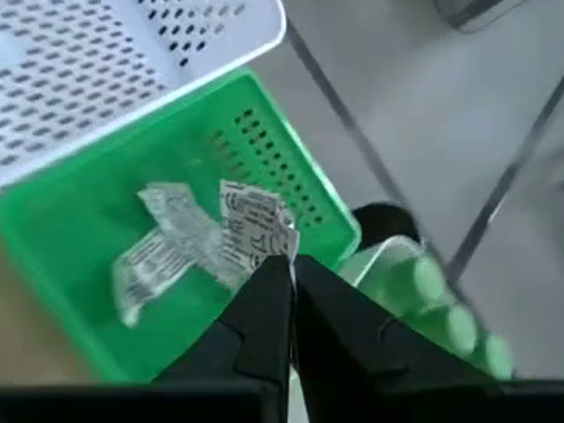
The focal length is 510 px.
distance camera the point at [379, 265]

Around 24.7 centimetres.

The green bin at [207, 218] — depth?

Around 27.7 centimetres.

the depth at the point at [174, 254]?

Around 25.9 centimetres.

